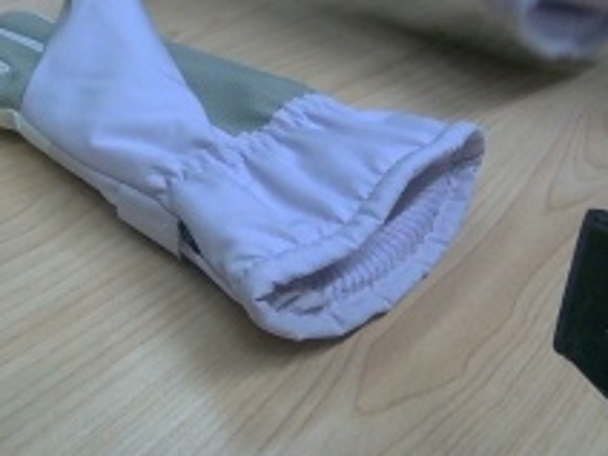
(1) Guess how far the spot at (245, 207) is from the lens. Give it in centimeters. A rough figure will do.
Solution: It's roughly 17 cm from the lens.
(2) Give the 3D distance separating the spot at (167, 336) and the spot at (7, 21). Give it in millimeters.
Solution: 210 mm or so.
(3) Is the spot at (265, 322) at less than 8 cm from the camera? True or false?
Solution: false
